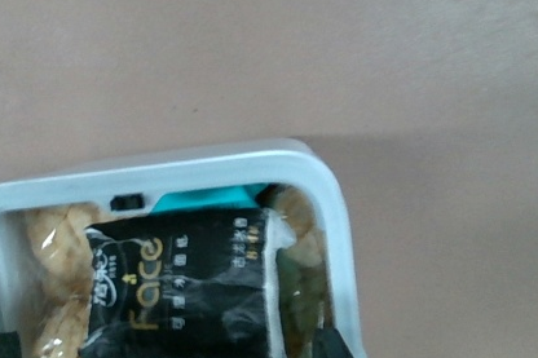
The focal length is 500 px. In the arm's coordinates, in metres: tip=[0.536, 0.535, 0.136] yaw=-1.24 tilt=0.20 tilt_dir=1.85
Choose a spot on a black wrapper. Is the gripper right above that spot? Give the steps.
Black wrapper: at (184, 286)
Spot straight below the gripper: (172, 332)
Gap right in the picture: about 0.004 m
Gap up in the picture: about 0.015 m
Picture right, in the arm's axes = (cos(yaw), sin(yaw)) = (cos(-1.24), sin(-1.24)) = (0.325, -0.946)
Picture up, in the arm's axes = (-sin(yaw), cos(yaw)) = (0.946, 0.325)
Move = gap right * picture right + gap up * picture up = 0.004 * (0.325, -0.946) + 0.015 * (0.946, 0.325) = (0.015, 0.001) m
Goal = tip + move = (0.536, 0.535) + (0.015, 0.001) = (0.551, 0.536) m
Distance to move = sqrt(0.015^2 + 0.001^2) = 0.015 m
Lined up (within 0.02 m)? 0.015 < 0.02, so yes
